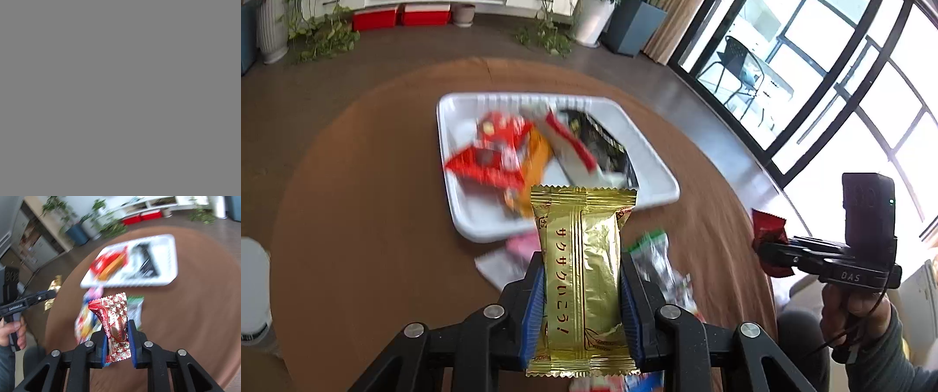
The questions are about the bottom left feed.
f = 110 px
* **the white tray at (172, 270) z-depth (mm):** 217
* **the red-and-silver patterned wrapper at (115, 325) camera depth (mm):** 106
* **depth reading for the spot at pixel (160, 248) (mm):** 319
